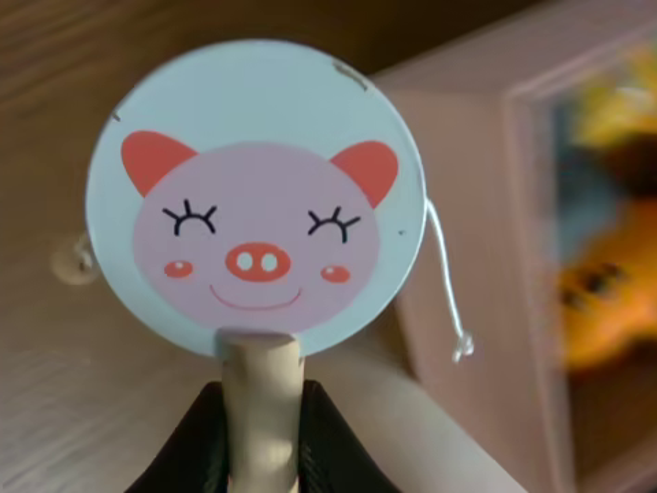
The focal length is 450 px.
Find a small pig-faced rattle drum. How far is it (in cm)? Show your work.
Location: (203, 244)
Edge pixels: (260, 41), (260, 332)
Size in pixels = 332 - 41 = 291 px
Physical size ≈ 4.9 cm
Depth = focal length × physical size / size in pixels = 450 × 4.9 / 291 = 7.6 cm
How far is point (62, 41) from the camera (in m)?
0.167
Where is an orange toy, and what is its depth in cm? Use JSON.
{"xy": [631, 292], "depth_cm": 22.1}
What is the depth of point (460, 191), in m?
0.156
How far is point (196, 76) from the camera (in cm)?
6.5
